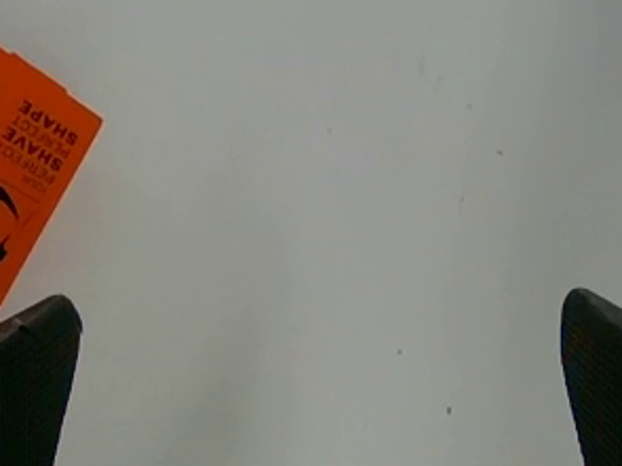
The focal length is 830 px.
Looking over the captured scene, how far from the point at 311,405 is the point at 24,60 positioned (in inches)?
6.53

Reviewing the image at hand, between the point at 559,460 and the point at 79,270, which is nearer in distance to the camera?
the point at 79,270

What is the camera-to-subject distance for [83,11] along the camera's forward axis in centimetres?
29.2

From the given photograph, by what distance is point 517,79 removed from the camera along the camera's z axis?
44.8cm

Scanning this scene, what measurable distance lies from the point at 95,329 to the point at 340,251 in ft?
0.371

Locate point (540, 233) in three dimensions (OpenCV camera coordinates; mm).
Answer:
(122, 0, 437)

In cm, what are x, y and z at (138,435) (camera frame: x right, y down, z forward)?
(-5.8, 6.7, 27.8)

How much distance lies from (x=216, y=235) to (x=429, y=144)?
131 mm

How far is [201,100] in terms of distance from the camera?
317 millimetres

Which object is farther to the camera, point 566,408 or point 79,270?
point 566,408

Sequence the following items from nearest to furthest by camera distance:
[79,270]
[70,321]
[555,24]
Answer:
1. [70,321]
2. [79,270]
3. [555,24]

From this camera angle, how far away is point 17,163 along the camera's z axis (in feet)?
0.796

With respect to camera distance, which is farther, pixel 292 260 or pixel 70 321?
pixel 292 260

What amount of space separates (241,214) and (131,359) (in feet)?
0.235

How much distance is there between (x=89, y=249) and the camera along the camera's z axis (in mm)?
278

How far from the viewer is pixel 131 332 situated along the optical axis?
282 millimetres

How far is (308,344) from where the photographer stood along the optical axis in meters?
0.329

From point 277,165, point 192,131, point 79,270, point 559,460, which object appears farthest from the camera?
point 559,460

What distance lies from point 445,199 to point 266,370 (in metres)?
0.132

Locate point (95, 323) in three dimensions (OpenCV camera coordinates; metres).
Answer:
(-0.071, 0.030, 0.275)

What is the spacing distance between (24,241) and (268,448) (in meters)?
0.123

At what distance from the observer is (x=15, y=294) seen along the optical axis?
0.855 feet

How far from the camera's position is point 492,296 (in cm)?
40.3
